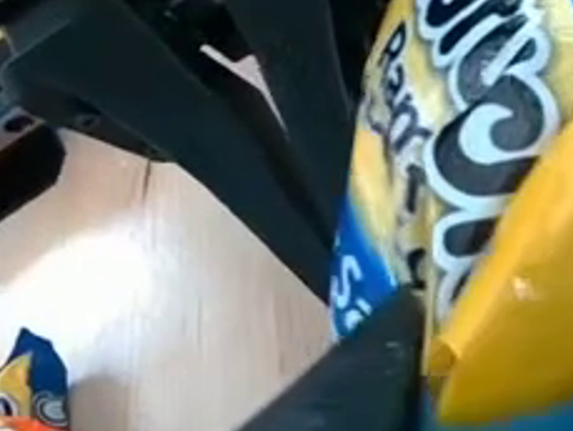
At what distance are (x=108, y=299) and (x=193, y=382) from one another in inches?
2.31

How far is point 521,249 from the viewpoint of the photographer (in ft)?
0.221

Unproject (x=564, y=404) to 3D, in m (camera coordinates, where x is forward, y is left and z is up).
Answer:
(0.070, -0.025, -0.017)

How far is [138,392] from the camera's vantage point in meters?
0.257

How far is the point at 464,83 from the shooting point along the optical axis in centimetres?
8.6

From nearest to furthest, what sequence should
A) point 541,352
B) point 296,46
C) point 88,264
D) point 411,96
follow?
1. point 541,352
2. point 411,96
3. point 296,46
4. point 88,264

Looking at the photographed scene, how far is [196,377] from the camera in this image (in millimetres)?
245

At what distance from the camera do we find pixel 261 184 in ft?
0.489

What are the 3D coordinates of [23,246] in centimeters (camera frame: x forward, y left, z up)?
(33.9, 9.9, -1.2)

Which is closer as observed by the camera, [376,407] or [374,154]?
[376,407]

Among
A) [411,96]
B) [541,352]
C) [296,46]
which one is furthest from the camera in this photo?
[296,46]

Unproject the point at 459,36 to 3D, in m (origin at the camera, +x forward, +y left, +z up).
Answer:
(0.090, -0.020, 0.020)

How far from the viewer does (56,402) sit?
266 millimetres

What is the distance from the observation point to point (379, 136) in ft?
0.332

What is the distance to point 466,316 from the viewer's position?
7.0 cm

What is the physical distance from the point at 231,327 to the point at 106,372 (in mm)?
49

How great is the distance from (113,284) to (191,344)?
0.051 metres

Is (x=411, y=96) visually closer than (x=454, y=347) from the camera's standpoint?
No

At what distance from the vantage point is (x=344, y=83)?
14.4 centimetres

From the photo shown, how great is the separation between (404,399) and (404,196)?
0.026 m
